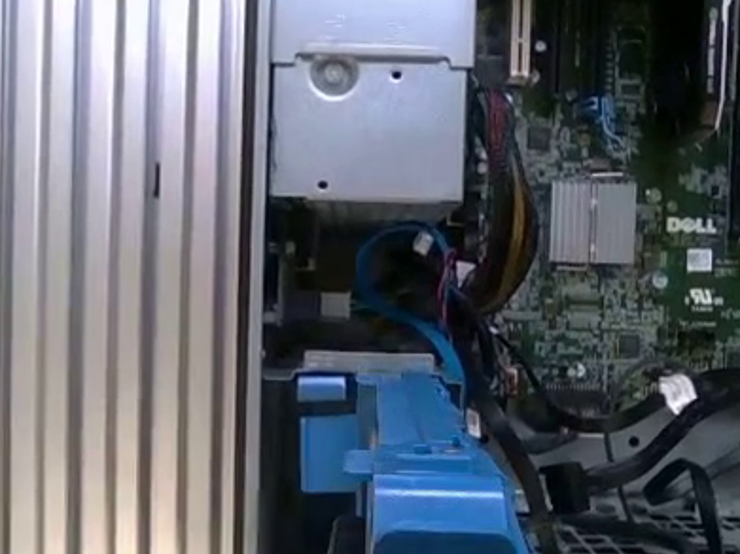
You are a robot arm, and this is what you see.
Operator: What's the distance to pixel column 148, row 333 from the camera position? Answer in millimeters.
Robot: 409 millimeters.
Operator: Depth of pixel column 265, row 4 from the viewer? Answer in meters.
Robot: 0.240 meters.
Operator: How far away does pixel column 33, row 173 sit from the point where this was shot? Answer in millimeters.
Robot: 409 millimeters.
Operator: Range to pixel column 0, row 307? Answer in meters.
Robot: 0.407 meters.
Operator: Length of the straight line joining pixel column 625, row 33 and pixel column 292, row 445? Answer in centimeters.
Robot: 27.4 centimeters.
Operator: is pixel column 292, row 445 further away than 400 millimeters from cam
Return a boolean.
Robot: False
